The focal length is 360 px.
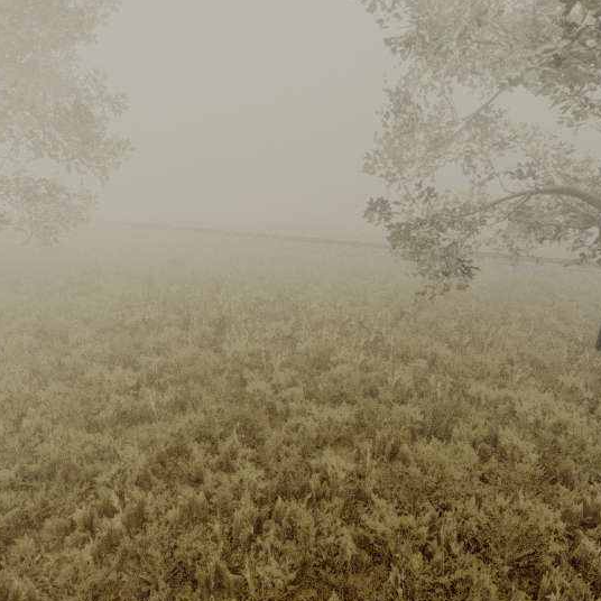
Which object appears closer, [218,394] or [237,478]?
[237,478]

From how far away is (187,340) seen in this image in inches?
314

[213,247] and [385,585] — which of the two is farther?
[213,247]

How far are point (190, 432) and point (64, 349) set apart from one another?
433cm

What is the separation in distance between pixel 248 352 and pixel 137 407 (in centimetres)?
244

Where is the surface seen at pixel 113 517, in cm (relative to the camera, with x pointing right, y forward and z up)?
(-215, 419, -247)

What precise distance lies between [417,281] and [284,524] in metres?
13.5

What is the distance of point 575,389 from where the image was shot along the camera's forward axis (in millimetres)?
7560

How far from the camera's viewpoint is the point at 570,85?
20.5 feet

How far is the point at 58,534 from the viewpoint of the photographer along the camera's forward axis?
3.92 metres

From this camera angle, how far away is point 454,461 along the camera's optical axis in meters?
4.70

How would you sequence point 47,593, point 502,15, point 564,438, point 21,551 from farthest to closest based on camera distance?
point 502,15 → point 564,438 → point 21,551 → point 47,593

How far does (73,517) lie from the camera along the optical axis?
385cm

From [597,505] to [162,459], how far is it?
18.4ft

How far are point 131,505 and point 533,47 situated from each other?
34.9 feet

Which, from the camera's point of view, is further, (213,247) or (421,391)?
(213,247)

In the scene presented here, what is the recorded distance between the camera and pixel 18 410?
5.61 m

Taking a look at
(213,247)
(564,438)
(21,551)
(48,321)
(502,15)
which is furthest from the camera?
(213,247)

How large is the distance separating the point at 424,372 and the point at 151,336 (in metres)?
6.09

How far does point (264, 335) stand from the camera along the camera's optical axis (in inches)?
331

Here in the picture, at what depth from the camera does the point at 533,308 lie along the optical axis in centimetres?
1225

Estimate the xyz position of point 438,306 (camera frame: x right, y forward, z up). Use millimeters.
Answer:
(4662, 12278, -178)

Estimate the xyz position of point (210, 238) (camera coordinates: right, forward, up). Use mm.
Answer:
(-6883, 26831, 4768)
